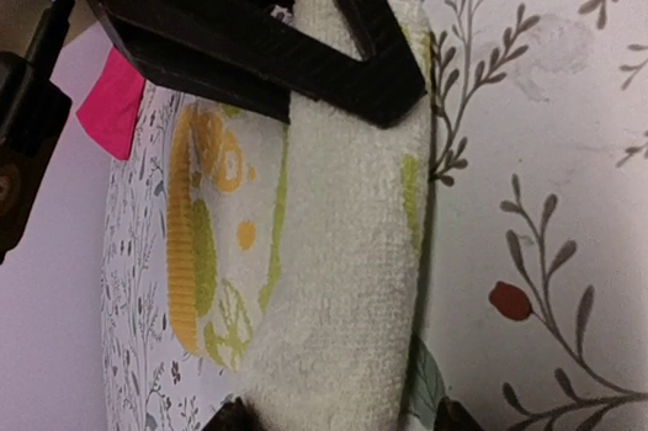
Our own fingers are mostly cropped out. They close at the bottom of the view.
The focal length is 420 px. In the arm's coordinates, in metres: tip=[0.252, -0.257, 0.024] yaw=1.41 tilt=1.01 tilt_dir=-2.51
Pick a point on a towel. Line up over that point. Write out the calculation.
Towel: at (323, 371)
Where the gripper would land: (342, 420)
Offset right in the image ≈ -0.001 m
Offset up in the image ≈ 0.013 m
Image right, in the arm's axes = (cos(yaw), sin(yaw)) = (cos(1.41), sin(1.41)) = (0.160, 0.987)
Image up, in the arm's axes = (-sin(yaw), cos(yaw)) = (-0.987, 0.160)
Move = offset right × image right + offset up × image up = -0.001 × (0.160, 0.987) + 0.013 × (-0.987, 0.160) = (-0.013, 0.001) m
New position = tip + move = (0.252, -0.257) + (-0.013, 0.001) = (0.239, -0.256) m
Length of the move = √((-0.013)² + 0.001²) = 0.013 m
Lined up before the move (within 0.02 m)? 0.013 < 0.02, so yes
